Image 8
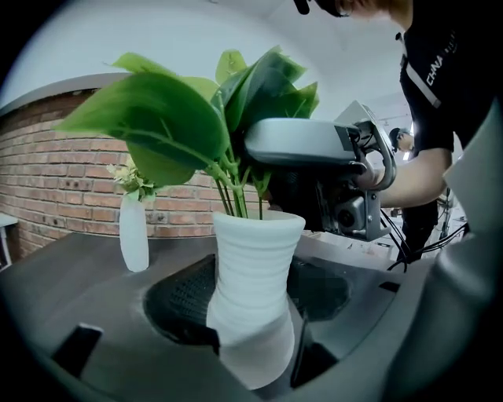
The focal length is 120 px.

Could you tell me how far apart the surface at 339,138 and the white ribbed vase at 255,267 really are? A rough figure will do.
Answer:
0.11 metres
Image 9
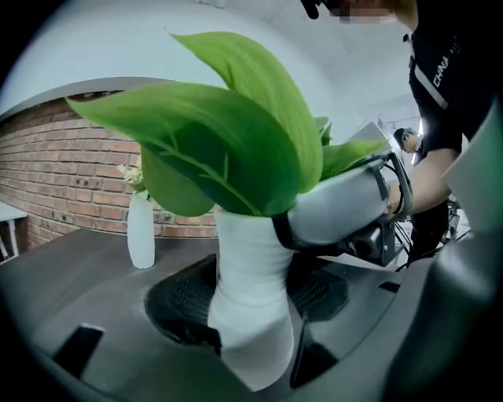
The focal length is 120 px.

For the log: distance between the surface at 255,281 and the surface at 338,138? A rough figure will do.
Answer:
1.42 metres
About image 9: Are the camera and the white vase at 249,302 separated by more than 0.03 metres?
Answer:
Yes
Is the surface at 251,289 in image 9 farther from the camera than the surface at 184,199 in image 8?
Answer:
No
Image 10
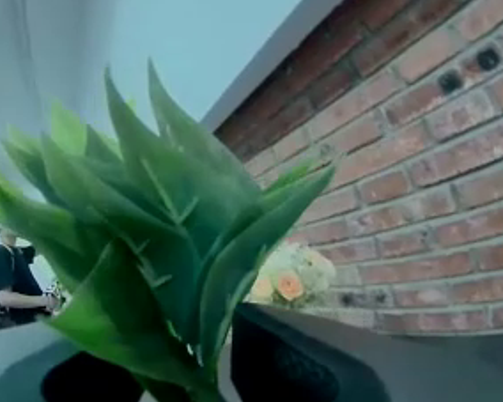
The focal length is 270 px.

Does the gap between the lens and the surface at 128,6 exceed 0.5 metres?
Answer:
Yes
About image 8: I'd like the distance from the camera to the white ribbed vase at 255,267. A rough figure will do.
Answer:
0.05 metres
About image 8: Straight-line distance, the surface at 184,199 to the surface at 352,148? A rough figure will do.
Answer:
0.57 metres
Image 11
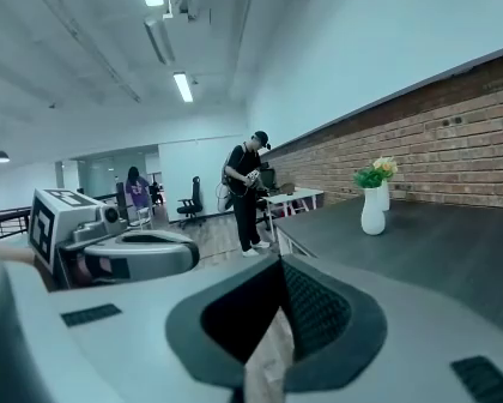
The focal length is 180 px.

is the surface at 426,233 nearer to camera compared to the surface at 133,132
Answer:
Yes
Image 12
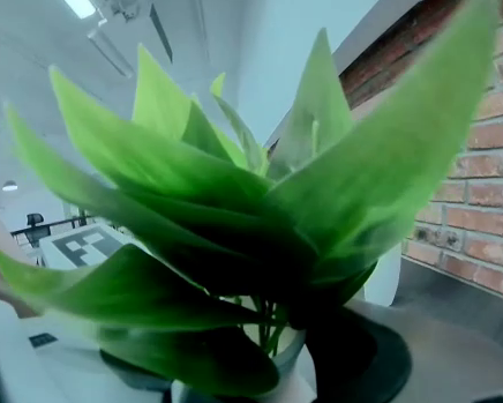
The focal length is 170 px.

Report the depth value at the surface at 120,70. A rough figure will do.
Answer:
1.64 metres
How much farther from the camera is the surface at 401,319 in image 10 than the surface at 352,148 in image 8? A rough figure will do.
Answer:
0.49 metres
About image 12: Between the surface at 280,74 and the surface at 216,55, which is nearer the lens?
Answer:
The surface at 280,74
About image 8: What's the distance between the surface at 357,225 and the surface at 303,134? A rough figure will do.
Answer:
0.12 metres
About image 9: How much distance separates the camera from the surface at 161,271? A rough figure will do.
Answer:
0.24 metres
